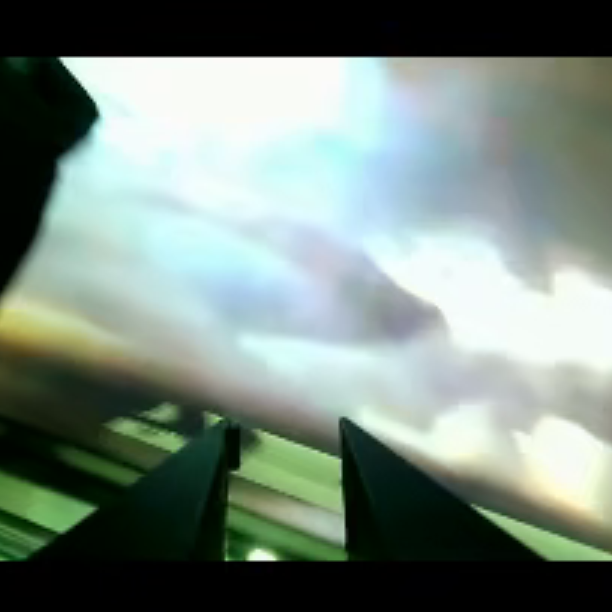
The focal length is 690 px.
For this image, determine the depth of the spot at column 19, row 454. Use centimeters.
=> 45.5
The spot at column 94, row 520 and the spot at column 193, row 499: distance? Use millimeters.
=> 21
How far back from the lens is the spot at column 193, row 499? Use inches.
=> 5.7
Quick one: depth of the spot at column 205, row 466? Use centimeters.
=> 16.1
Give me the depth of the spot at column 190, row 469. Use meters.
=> 0.158
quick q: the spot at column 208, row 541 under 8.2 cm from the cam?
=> no
